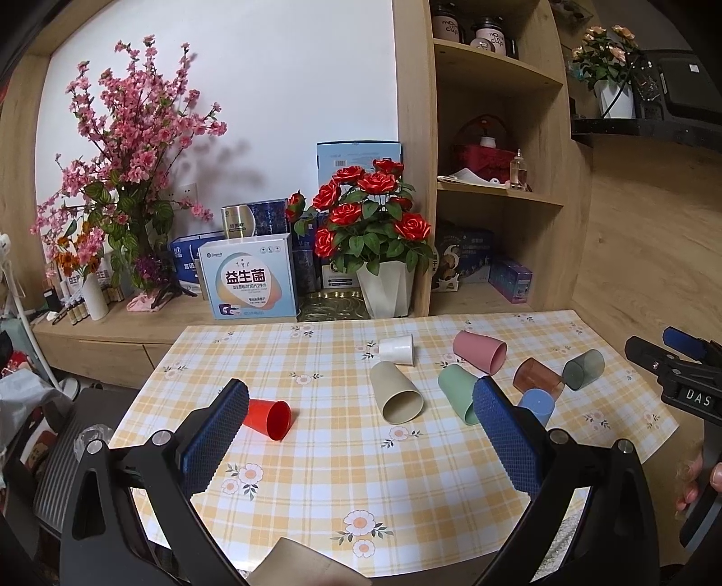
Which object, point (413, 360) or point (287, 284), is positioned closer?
point (413, 360)

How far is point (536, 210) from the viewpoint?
726mm

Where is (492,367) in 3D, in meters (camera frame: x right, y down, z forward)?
(0.277, 0.141, 0.521)

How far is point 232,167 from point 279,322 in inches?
23.61

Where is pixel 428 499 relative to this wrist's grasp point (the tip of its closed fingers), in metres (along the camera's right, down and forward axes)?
(0.092, 0.230, 0.160)

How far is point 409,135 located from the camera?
0.680 m

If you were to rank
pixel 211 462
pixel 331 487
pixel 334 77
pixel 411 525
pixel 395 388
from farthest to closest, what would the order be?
pixel 334 77
pixel 395 388
pixel 331 487
pixel 411 525
pixel 211 462

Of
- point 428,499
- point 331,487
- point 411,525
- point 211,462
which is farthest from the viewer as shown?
point 331,487

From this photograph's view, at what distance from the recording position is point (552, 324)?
668 millimetres

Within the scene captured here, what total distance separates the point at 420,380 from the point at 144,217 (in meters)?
1.059

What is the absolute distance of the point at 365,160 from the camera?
0.798 metres

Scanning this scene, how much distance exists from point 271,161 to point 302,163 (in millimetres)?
114

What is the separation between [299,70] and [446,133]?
56.3 centimetres

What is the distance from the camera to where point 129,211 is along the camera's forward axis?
2.222 ft

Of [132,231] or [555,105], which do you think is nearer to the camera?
[555,105]

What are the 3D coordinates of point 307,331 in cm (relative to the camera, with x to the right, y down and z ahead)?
(-12.8, 7.8, 67.8)

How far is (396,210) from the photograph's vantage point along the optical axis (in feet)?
1.774

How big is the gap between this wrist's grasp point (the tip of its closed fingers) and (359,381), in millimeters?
404

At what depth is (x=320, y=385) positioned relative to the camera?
1.661 feet

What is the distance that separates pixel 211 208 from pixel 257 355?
0.661 metres

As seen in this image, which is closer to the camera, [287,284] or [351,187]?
[351,187]

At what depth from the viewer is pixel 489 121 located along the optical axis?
2.412 feet

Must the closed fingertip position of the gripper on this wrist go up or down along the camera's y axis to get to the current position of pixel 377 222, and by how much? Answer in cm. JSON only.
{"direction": "up", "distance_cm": 20.4}

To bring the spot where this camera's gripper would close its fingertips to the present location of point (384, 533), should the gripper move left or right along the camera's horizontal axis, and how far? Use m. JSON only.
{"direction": "right", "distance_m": 0.032}

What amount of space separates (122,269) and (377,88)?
1.175 metres

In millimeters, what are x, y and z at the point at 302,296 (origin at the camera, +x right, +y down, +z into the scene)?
(-187, -9, 912)

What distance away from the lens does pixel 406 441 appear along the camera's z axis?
385 mm
